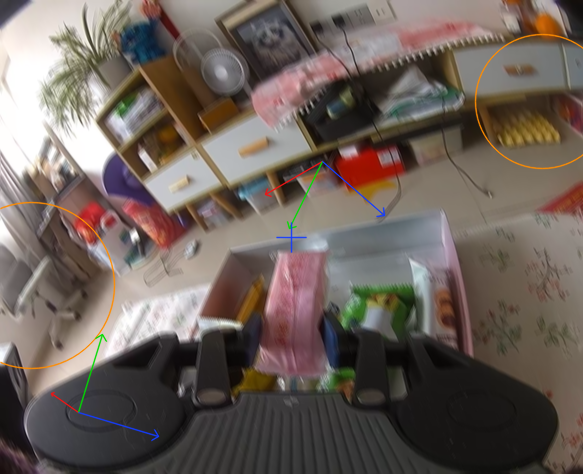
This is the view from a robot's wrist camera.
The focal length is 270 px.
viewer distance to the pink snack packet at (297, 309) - 13.0 centimeters
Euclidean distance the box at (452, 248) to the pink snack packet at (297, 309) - 14.6 centimeters
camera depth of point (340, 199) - 94.8 centimeters
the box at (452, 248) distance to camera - 19.4 centimeters
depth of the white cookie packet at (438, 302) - 17.6 centimeters
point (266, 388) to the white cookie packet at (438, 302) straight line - 15.5 centimeters
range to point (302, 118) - 79.2 centimeters
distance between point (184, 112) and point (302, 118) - 45.4 centimeters
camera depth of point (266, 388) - 21.2 centimeters
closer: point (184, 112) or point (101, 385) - point (101, 385)
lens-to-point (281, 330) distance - 12.5 centimeters
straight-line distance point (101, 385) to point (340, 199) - 94.9 centimeters
